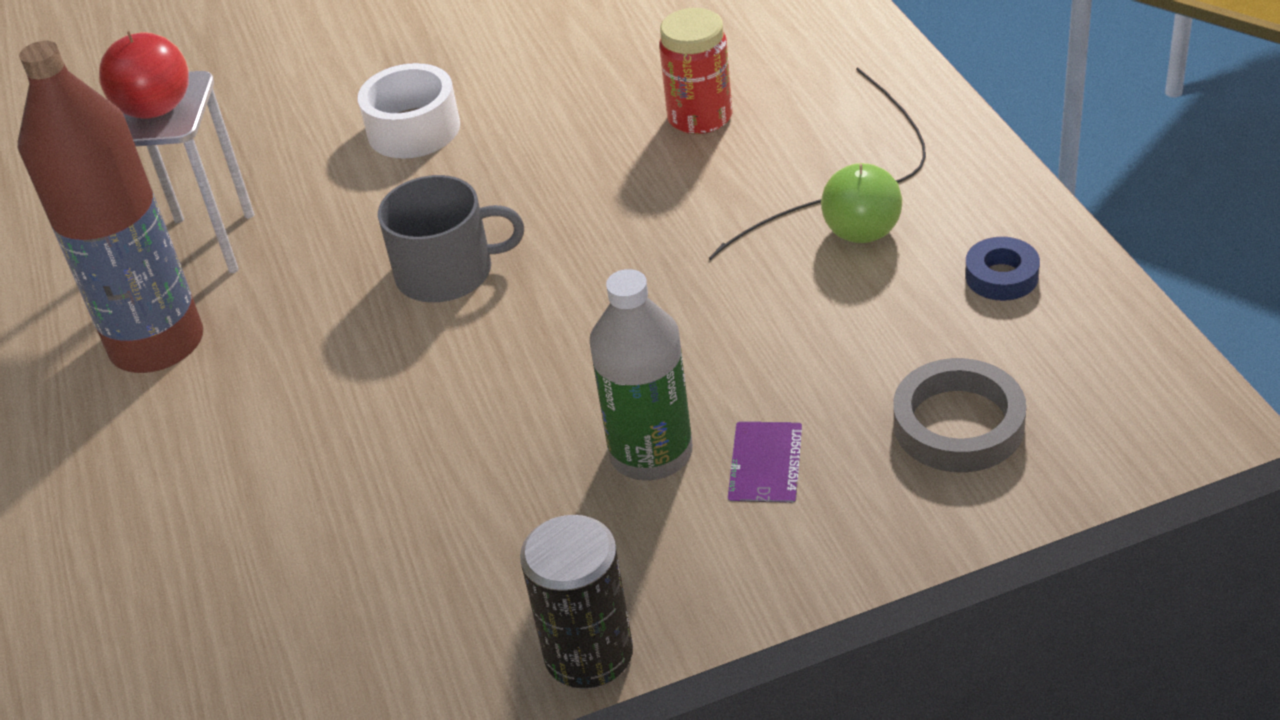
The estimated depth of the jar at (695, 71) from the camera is 166 cm.
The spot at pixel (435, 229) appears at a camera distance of 163 cm.
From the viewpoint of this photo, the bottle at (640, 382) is 131 cm away.
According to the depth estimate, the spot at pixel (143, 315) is 150 cm from the camera.
